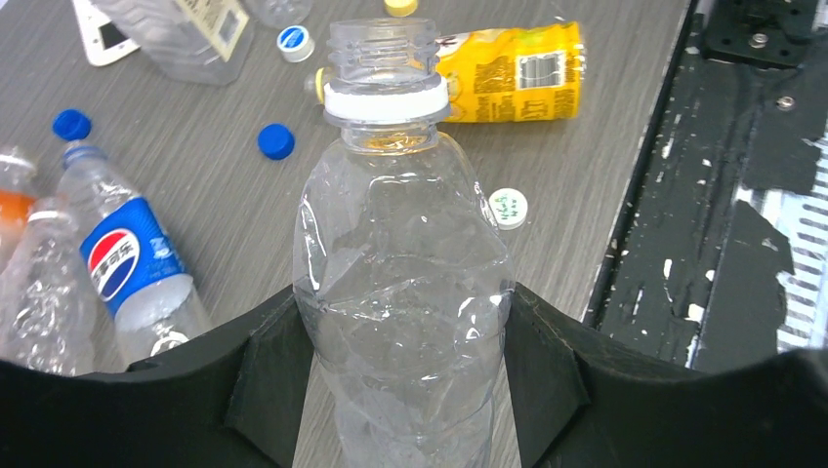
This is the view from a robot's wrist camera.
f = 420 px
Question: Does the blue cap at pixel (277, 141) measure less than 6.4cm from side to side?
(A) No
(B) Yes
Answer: B

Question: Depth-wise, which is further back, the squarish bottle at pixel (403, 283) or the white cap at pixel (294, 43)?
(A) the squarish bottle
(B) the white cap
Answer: B

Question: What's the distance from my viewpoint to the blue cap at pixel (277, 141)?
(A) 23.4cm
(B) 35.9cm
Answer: B

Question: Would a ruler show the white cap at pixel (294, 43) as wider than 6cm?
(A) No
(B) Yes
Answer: A

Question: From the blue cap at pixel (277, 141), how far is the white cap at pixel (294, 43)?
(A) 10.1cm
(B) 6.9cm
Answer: A

